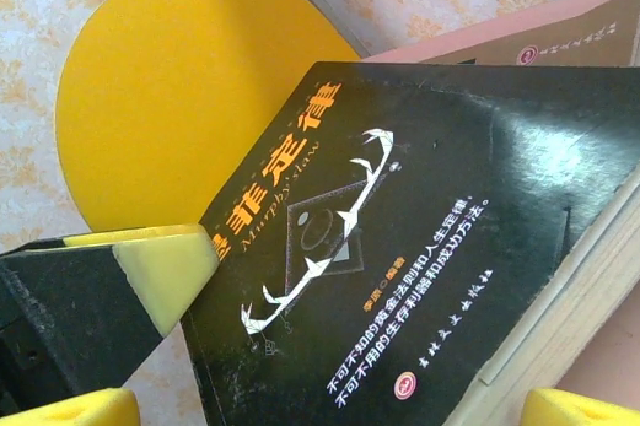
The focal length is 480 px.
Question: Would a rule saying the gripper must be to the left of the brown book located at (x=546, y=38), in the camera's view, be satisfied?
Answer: yes

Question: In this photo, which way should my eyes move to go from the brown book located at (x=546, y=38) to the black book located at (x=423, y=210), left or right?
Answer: left

